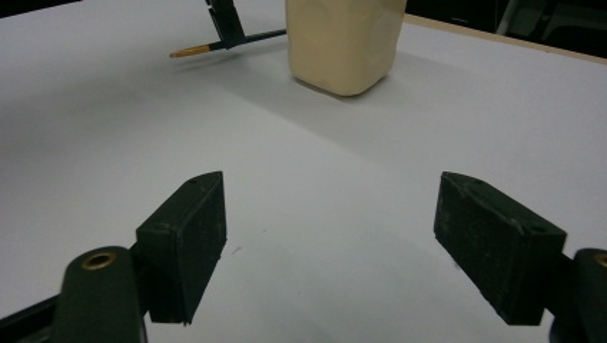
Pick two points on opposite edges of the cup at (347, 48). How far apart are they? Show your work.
Physical size: about 9.5 cm
Edge pixels: (288, 48), (395, 48)
Size in pixels = 395 - 288 = 107 px
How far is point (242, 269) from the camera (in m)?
0.162
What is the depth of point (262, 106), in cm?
27.2
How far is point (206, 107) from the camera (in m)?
0.271
